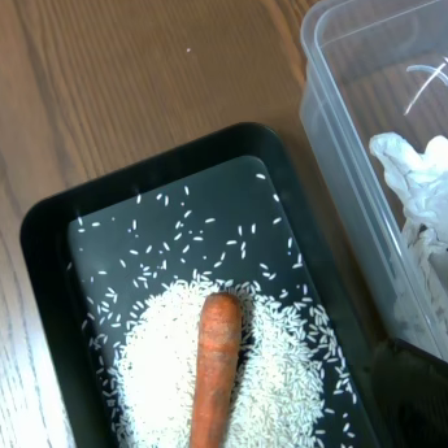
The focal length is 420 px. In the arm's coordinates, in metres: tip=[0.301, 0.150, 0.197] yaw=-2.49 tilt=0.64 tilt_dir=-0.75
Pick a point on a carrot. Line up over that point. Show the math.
Carrot: pixel (220, 329)
Going straight down, the gripper lands at: (202, 315)
Offset right in the picture ≈ 0.012 m
Offset up in the picture ≈ -0.008 m
Picture right, in the arm's axes = (cos(yaw), sin(yaw)) = (cos(-2.49), sin(-2.49)) = (-0.795, -0.606)
Picture up, in the arm's axes = (-sin(yaw), cos(yaw)) = (0.606, -0.795)
Move = offset right × picture right + offset up × picture up = 0.012 × (-0.795, -0.606) + (-0.008) × (0.606, -0.795) = (-0.014, -0.001) m
Target = tip + move = (0.301, 0.150) + (-0.014, -0.001) = (0.287, 0.149) m
Distance to move = √((-0.014)² + (-0.001)²) = 0.014 m
Lined up to begin with (within 0.02 m)? 0.014 < 0.02, so yes
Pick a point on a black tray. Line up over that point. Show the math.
Black tray: pixel (72, 248)
Going straight down, the gripper lands at: (202, 315)
Offset right in the picture ≈ -0.100 m
Offset up in the picture ≈ 0.046 m
Picture right, in the arm's axes = (cos(yaw), sin(yaw)) = (cos(-2.49), sin(-2.49)) = (-0.795, -0.606)
Picture up, in the arm's axes = (-sin(yaw), cos(yaw)) = (0.606, -0.795)
Move = offset right × picture right + offset up × picture up = -0.100 × (-0.795, -0.606) + 0.046 × (0.606, -0.795) = (0.107, 0.024) m
Target = tip + move = (0.301, 0.150) + (0.107, 0.024) = (0.408, 0.174) m
Distance to move = √(0.107² + 0.024²) = 0.110 m
Lined up to begin with (within 0.02 m)? 0.110 ≥ 0.02, so no
